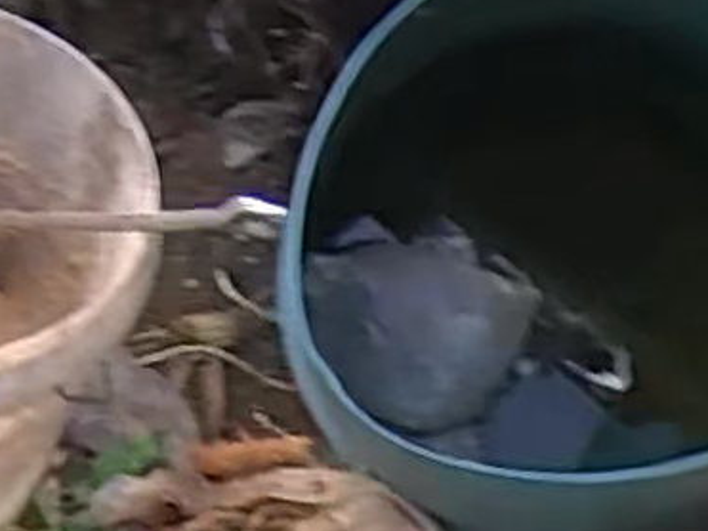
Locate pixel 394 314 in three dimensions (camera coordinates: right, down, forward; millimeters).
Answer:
(36, 46, 1269)

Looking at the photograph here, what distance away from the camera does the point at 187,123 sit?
153.0cm

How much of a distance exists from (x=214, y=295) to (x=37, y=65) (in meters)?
0.72

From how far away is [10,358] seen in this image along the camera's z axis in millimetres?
603

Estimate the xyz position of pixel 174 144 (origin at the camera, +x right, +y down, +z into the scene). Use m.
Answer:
(-0.208, -0.140, 1.526)

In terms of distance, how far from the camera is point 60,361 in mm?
618

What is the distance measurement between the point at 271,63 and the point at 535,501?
1.775 ft

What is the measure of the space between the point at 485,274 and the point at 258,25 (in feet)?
1.31

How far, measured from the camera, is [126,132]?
0.72 metres

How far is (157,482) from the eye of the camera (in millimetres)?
1335

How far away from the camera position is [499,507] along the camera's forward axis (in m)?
1.36

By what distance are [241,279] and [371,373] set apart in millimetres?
220

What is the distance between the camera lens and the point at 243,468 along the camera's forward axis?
137.2 cm

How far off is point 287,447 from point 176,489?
0.13m

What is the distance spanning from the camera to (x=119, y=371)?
53.32 inches

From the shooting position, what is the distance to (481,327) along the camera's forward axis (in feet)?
4.10

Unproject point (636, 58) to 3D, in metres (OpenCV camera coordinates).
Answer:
(0.303, -0.225, 1.479)

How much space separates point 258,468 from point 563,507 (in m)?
0.31
